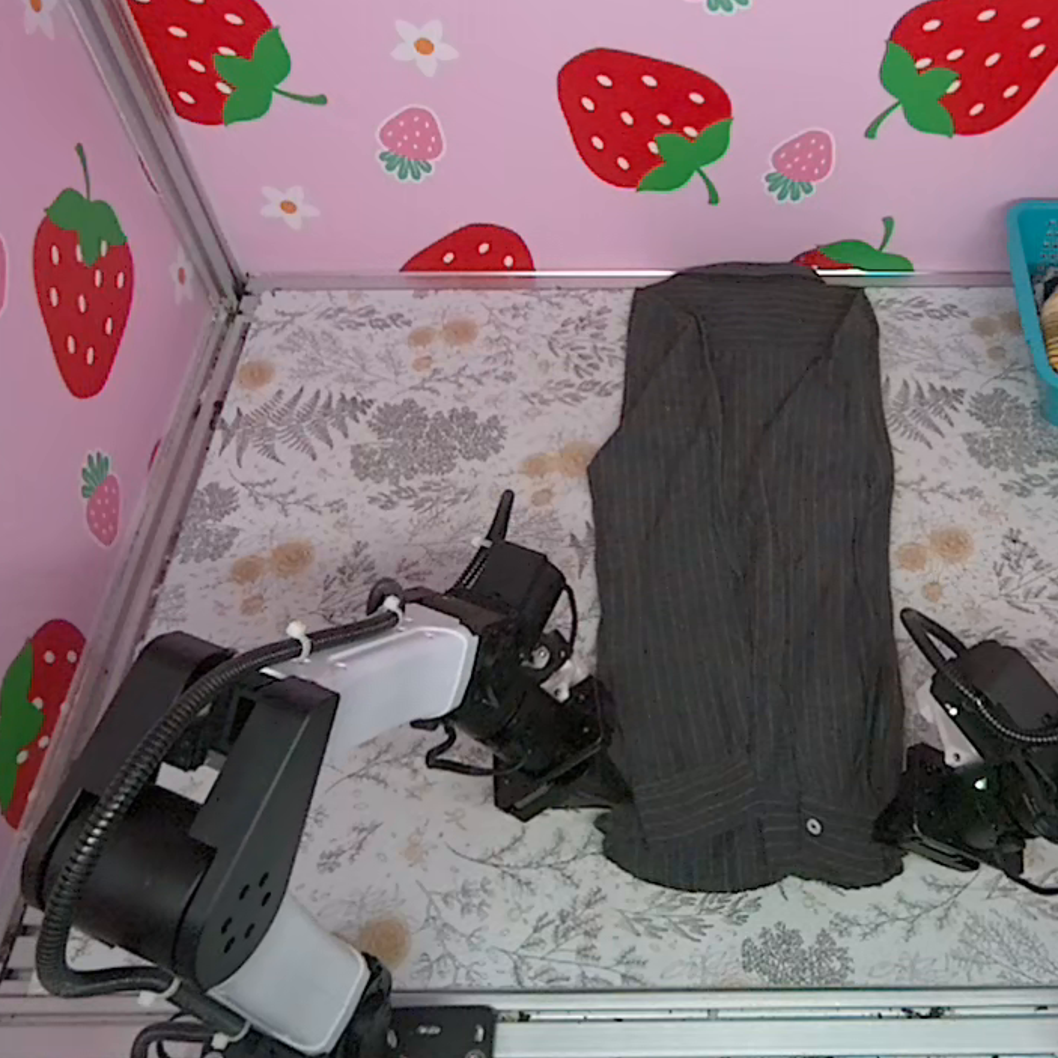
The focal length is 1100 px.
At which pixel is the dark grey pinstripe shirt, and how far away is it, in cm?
(736, 479), 105.5 cm
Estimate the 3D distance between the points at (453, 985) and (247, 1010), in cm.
27.8
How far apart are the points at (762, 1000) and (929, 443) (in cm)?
52.9
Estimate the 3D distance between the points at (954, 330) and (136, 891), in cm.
94.8
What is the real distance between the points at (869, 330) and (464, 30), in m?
0.502
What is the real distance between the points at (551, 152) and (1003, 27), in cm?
46.4
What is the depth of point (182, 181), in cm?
113.3
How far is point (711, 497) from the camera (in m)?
1.042
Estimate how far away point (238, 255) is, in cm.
124.6
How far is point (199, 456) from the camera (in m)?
1.097
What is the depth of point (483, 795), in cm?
87.3
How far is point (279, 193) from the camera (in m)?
1.180
